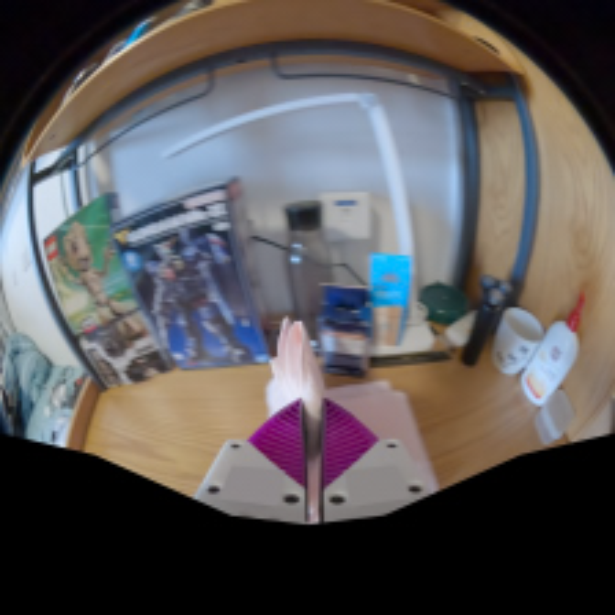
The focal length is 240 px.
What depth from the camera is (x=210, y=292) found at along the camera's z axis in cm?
31.9

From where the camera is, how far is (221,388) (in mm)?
382

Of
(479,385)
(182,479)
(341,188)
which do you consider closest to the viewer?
(182,479)

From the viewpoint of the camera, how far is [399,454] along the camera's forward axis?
84mm

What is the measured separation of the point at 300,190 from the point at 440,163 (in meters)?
0.315

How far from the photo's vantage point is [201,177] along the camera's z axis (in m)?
0.377

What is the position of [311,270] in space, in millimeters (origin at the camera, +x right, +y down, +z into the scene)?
(5, -51, 337)

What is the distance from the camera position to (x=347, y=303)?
1.106 feet

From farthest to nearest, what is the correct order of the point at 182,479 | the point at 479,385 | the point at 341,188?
the point at 341,188 → the point at 479,385 → the point at 182,479

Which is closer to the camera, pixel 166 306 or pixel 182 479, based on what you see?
pixel 182 479

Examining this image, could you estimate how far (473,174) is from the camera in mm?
355

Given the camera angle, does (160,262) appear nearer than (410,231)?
Yes

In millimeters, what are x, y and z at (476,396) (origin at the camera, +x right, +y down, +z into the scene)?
(272, 145, 295)

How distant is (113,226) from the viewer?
234 mm

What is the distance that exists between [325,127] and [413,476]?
486 millimetres

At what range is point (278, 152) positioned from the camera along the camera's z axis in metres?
0.372

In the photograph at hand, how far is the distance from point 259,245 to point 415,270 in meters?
0.361

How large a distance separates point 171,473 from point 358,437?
323 millimetres

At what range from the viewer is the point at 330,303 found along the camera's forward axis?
346mm

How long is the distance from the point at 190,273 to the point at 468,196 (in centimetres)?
55.3

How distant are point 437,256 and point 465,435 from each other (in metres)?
0.413

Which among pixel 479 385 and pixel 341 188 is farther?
pixel 341 188

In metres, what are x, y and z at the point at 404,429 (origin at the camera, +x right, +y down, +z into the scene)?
(0.130, 0.165, 0.273)
